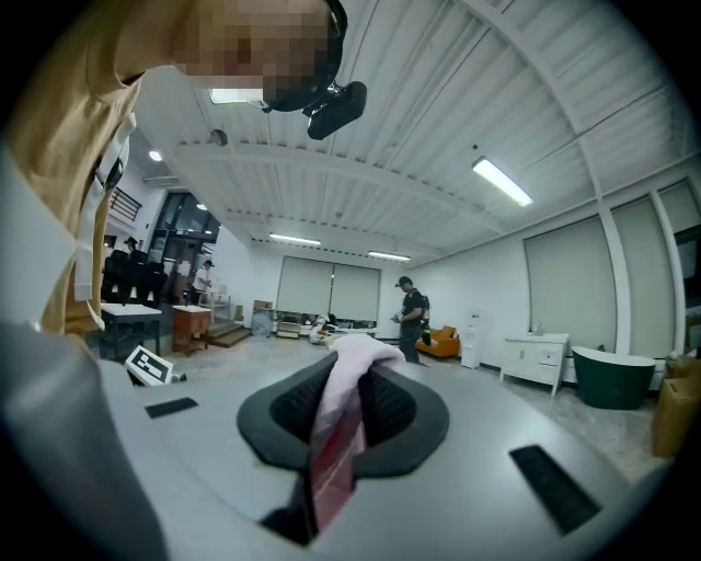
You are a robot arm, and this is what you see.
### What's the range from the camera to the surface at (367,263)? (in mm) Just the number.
5840

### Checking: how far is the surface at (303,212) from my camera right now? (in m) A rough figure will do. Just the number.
3.15

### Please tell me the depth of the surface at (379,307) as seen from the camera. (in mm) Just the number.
5691

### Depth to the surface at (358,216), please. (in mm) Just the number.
3156

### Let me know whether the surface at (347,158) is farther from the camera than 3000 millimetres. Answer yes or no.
No

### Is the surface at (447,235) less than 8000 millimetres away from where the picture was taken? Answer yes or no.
Yes

